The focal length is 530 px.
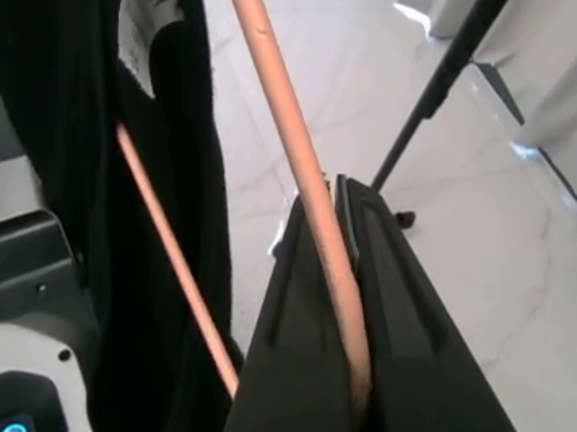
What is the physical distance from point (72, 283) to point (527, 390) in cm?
118.3

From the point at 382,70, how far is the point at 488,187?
52.7cm

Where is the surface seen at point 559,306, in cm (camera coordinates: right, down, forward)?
(72.2, 24.0, 139.4)

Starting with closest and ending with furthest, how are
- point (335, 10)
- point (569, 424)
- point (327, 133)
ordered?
point (569, 424) < point (327, 133) < point (335, 10)

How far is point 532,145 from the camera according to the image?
5.529 ft

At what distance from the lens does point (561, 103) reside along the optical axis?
1.55 meters

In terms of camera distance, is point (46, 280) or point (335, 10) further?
point (335, 10)

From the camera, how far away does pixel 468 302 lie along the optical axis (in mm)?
1339

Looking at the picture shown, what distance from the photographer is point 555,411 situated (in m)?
1.23

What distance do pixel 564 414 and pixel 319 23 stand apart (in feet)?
4.58

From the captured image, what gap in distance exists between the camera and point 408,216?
1.40 meters

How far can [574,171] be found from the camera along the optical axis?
1.62 meters

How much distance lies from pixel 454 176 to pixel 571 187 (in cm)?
39.5

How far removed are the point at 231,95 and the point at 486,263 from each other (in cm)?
86.3

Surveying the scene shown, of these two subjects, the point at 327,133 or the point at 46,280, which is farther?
the point at 327,133

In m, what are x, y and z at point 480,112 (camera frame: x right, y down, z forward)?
(0.644, -0.347, 1.757)

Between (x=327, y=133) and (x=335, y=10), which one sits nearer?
(x=327, y=133)

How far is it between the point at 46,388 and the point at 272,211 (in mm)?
1043

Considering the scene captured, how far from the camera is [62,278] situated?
14.66 inches

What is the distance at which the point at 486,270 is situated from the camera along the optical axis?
1.41 m

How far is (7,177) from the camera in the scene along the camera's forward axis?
37.6 cm

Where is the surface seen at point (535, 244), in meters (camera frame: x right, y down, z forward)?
(0.704, 0.081, 1.494)

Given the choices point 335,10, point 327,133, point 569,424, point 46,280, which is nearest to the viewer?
point 46,280
